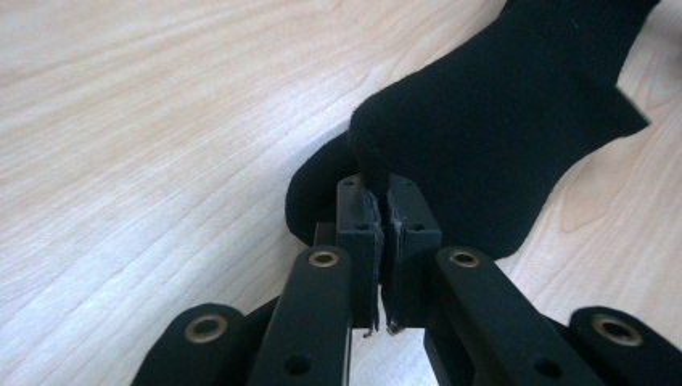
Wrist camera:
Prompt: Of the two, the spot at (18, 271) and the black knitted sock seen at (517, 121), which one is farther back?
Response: the black knitted sock seen at (517, 121)

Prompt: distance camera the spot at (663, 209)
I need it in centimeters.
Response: 19.1 cm

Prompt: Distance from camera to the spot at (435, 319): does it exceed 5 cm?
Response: yes

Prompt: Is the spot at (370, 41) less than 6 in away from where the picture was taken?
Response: no

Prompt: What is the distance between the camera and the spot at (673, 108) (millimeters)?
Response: 230 mm

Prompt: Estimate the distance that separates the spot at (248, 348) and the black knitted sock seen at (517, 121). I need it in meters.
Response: 0.183 m

